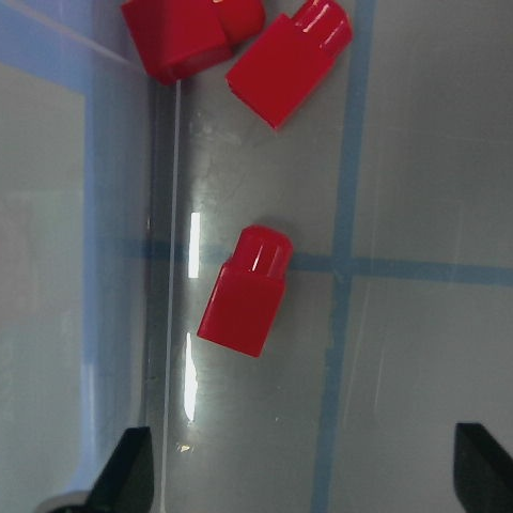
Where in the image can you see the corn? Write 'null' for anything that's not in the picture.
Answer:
null
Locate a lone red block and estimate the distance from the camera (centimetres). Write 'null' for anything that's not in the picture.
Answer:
x=245, y=293, 22.5 cm
